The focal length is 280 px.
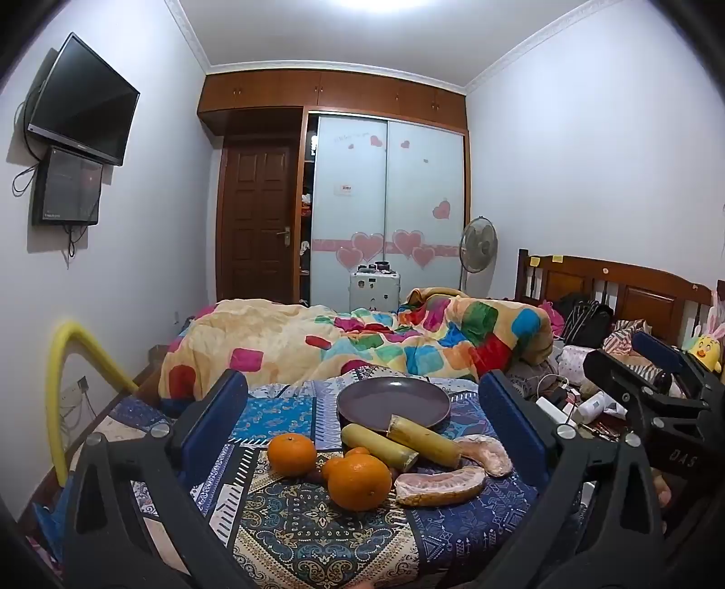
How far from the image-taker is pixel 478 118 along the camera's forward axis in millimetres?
2044

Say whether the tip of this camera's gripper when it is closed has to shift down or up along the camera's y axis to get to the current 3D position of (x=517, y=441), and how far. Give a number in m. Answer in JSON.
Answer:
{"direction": "down", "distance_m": 0.018}

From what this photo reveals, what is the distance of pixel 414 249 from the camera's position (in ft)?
7.761

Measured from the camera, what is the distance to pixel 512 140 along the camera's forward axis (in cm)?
167.0

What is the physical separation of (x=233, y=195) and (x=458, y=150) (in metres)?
2.295

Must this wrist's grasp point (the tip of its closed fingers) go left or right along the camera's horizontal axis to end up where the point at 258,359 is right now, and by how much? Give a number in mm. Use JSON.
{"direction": "left", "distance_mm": 285}

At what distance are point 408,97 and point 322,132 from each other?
34.81 inches

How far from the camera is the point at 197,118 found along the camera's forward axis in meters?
1.820

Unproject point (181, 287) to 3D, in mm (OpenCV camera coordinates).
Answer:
(-1533, -35, 1988)

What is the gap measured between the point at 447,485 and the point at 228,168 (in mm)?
3108

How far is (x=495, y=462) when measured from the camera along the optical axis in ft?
0.925

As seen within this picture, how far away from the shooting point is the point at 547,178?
1400 millimetres

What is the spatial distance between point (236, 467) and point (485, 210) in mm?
2412

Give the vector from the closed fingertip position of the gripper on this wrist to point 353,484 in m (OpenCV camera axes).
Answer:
(-0.009, 0.152, 0.093)

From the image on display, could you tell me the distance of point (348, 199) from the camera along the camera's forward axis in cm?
222.7

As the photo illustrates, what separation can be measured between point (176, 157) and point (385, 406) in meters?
2.281

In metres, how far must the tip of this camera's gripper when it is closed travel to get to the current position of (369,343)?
0.779

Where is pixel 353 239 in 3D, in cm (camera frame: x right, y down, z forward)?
(-8.2, -43.2, 228.3)

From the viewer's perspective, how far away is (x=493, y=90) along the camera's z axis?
68.62 inches

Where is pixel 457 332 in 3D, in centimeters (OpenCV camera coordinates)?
(33.3, 14.4, 94.4)

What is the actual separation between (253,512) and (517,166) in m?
2.251

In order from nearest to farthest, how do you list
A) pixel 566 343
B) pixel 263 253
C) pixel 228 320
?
pixel 228 320
pixel 566 343
pixel 263 253

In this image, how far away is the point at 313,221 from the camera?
7.270 feet

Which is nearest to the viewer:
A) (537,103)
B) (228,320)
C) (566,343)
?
(228,320)

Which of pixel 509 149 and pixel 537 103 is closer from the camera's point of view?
pixel 537 103

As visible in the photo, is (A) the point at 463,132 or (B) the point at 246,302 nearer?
(B) the point at 246,302

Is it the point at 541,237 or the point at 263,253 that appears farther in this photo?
the point at 263,253
